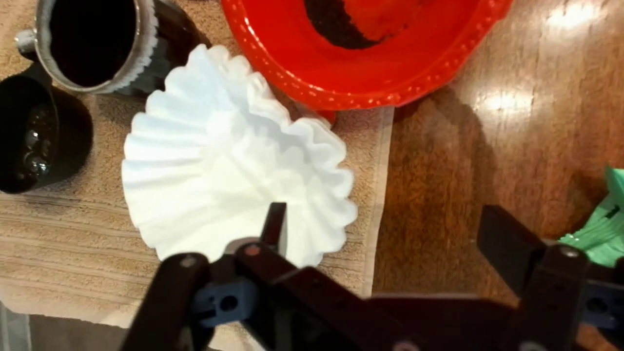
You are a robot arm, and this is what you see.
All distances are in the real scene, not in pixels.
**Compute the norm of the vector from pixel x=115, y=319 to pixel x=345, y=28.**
Approximately 30 cm.

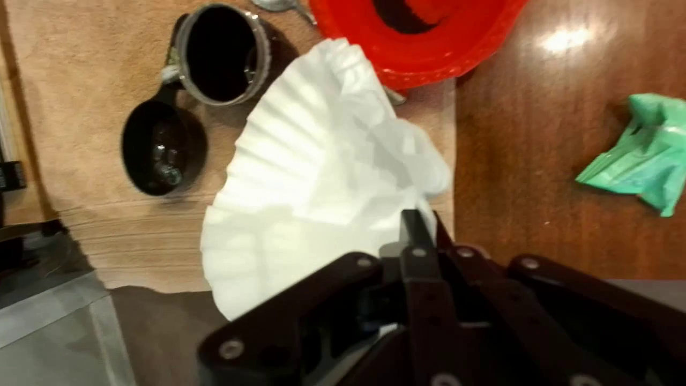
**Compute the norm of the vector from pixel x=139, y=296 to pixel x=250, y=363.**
Approximately 180 cm.

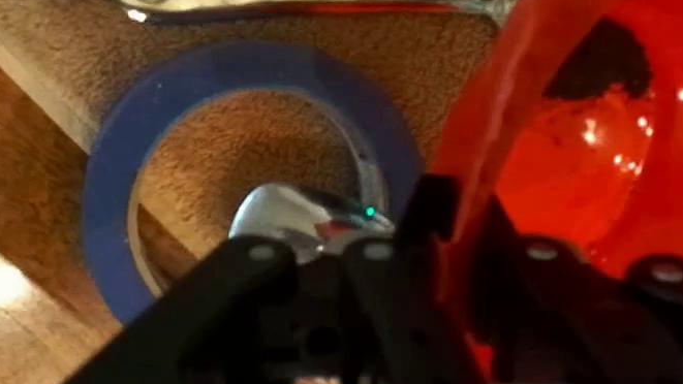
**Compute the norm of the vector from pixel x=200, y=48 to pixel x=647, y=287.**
Approximately 15 cm.

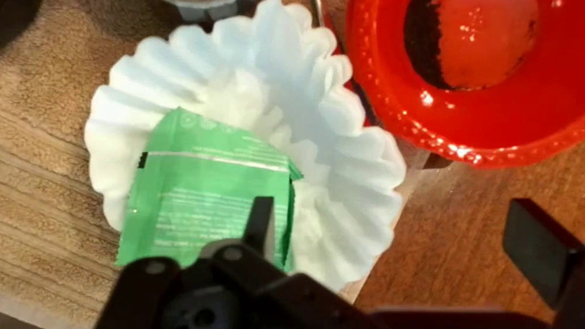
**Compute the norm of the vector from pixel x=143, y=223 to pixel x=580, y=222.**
Approximately 28 cm.

